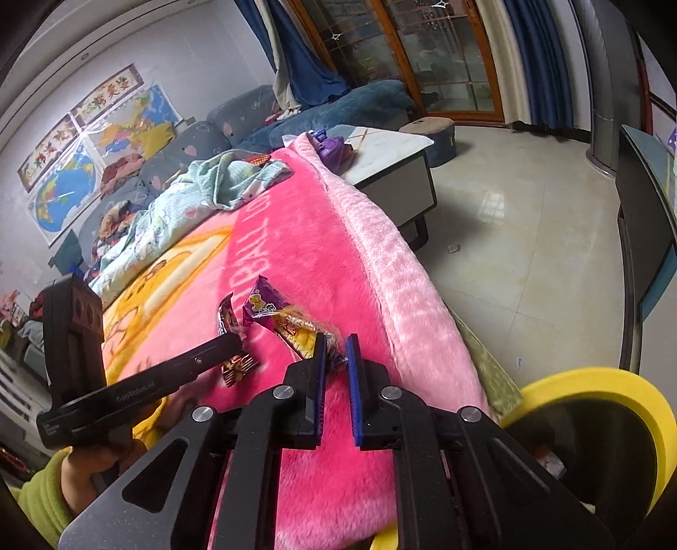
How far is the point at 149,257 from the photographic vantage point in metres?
0.494

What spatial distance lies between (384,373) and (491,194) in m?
1.246

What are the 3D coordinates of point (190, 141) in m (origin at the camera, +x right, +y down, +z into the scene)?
(-1.499, -1.388, 2.080)

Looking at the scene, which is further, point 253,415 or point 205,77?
point 205,77

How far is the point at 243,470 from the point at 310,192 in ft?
1.169

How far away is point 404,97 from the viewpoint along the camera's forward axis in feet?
5.693

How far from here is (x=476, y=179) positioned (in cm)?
114.2

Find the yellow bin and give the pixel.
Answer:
(613, 380)

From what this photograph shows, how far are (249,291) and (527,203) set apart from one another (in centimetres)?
119.3

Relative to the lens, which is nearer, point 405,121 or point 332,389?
point 332,389

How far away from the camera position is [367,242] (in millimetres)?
232

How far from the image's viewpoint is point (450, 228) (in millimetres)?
992

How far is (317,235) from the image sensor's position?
0.273 metres

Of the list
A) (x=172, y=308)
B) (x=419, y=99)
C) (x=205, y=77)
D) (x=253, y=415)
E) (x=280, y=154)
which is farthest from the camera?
(x=205, y=77)

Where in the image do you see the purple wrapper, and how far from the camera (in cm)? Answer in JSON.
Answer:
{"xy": [292, 323], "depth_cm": 14.2}

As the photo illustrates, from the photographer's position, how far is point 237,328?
20.9 cm

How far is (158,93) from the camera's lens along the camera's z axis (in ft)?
5.943

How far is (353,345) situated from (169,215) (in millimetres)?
578

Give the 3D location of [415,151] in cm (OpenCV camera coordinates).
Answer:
(22.7, -36.4, 66.4)
